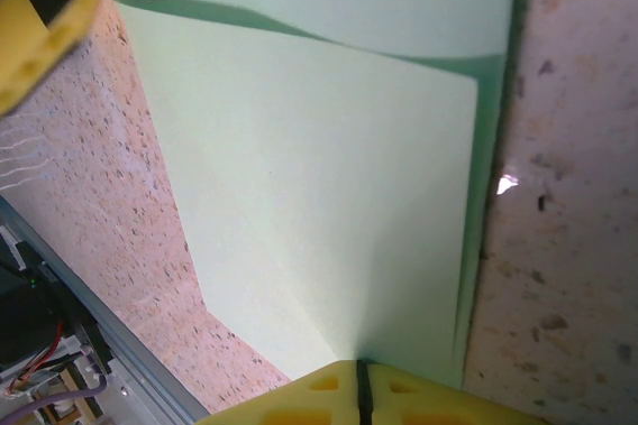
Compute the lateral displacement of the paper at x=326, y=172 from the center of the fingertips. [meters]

For the paper at x=326, y=172: 0.007 metres left.

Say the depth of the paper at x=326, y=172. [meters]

It's 0.074 metres away.

